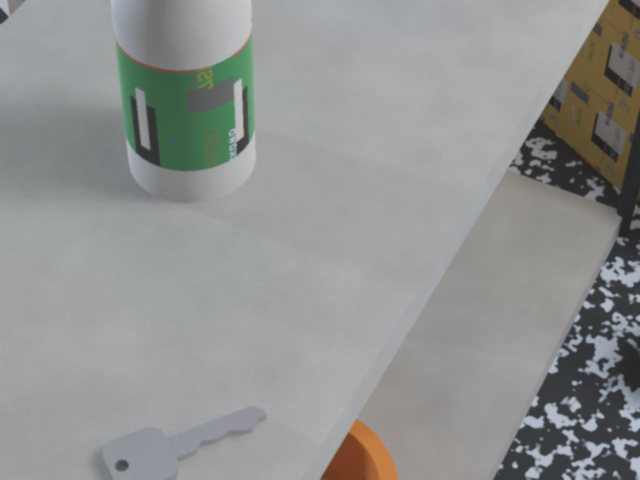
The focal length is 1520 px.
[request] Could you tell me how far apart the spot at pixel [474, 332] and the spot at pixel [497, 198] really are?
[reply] 10.1 centimeters
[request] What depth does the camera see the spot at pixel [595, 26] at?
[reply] 85.7 centimeters
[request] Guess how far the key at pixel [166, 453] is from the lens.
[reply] 42.9 centimeters
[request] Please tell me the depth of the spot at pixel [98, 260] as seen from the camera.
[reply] 48.2 centimeters
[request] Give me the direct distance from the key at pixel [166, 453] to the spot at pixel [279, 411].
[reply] 3.6 centimeters
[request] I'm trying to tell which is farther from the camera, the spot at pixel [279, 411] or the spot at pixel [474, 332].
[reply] the spot at pixel [474, 332]
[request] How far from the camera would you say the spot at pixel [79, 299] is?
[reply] 47.2 centimeters
